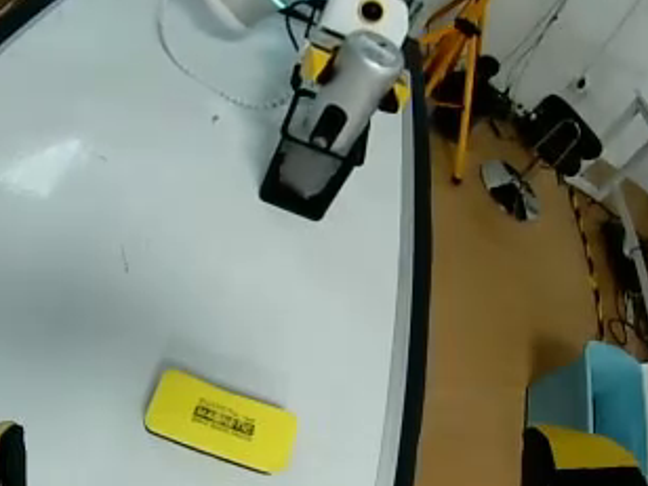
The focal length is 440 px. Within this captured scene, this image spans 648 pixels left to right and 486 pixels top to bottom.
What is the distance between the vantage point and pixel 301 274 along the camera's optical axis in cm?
42.1

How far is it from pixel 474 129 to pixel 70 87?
7.239 ft

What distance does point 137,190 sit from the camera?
15.94 inches

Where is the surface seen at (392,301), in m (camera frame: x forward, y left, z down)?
(0.444, -0.070, 0.059)

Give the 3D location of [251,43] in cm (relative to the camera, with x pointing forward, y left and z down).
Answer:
(61.4, 10.4, -30.1)

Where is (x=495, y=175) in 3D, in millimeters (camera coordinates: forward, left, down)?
(2075, -857, -329)

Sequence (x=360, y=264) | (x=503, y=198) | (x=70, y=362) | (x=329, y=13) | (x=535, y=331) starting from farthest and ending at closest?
(x=503, y=198), (x=535, y=331), (x=360, y=264), (x=329, y=13), (x=70, y=362)

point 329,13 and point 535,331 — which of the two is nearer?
point 329,13

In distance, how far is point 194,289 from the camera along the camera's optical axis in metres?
0.372

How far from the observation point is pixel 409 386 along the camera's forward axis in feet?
1.305

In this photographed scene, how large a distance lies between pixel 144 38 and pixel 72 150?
23.6 cm

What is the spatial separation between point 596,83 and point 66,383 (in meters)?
3.136

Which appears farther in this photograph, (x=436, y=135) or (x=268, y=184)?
(x=436, y=135)

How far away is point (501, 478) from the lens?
1.236 m

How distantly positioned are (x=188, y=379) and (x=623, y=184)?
11.823 feet

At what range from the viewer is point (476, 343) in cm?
149.7

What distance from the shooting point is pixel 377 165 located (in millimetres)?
551

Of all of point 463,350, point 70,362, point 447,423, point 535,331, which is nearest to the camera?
point 70,362

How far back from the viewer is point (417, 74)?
73.9 centimetres

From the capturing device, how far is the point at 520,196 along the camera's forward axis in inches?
78.54

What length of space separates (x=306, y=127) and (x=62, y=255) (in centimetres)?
24.6

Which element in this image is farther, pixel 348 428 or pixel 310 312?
pixel 310 312

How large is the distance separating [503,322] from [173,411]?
154.7cm
